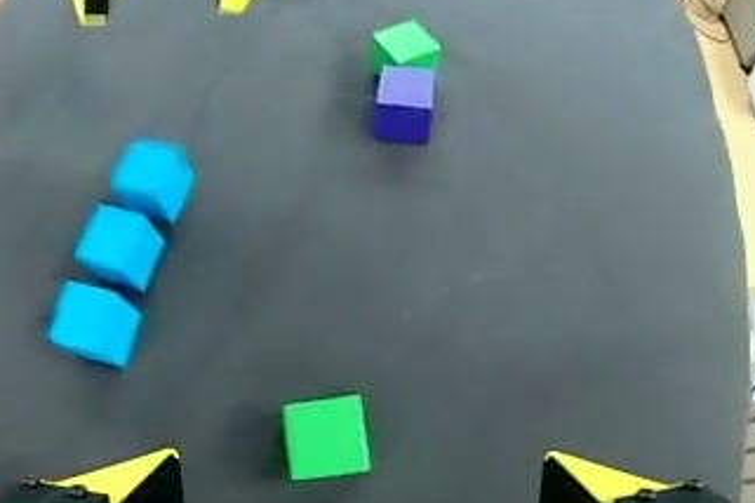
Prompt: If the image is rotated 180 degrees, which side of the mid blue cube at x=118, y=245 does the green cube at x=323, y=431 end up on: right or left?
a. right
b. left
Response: b.

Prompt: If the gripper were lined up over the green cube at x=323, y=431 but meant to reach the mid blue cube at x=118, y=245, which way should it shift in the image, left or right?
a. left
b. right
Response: a.

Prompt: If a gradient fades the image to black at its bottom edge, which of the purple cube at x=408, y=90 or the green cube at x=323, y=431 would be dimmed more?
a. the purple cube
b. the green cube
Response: b.

